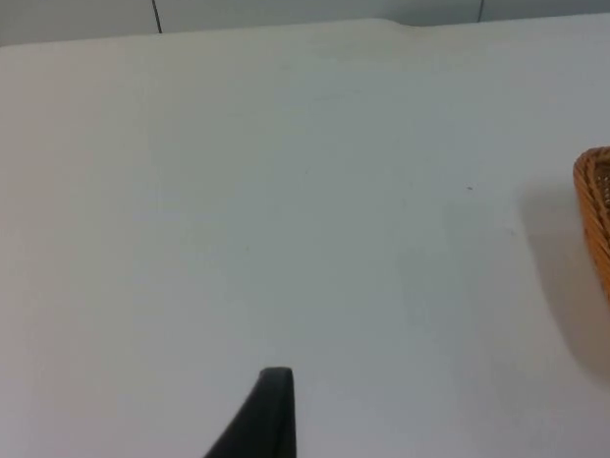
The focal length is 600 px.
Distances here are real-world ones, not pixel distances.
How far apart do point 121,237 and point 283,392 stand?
0.446 m

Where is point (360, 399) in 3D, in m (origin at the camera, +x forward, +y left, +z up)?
(0.417, -0.039, -0.118)

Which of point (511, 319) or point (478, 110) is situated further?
point (478, 110)

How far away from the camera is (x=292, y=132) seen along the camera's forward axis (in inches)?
24.24

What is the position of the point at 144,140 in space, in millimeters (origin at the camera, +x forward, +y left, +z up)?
(610, 161, 89)

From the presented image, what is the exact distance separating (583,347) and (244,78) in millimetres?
444

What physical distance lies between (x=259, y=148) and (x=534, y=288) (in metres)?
0.287

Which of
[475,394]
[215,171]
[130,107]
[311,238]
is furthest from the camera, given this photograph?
[130,107]

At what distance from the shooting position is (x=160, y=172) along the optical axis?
577 millimetres

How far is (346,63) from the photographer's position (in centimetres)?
69.8

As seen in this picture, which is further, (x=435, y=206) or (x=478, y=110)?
(x=478, y=110)

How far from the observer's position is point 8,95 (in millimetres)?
665

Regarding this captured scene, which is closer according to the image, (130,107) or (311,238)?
(311,238)

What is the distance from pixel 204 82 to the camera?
0.677 m

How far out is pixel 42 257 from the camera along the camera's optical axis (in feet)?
1.664

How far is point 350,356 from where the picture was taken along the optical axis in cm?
44.0

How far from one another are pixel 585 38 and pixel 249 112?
0.415 m

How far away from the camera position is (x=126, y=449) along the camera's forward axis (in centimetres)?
39.5

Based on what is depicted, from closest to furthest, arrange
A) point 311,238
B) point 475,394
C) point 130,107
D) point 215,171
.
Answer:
point 475,394
point 311,238
point 215,171
point 130,107

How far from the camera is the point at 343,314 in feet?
1.525

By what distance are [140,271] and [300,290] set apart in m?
0.132

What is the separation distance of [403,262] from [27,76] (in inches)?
18.93

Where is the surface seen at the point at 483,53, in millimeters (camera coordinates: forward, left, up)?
(707, -207, 203)
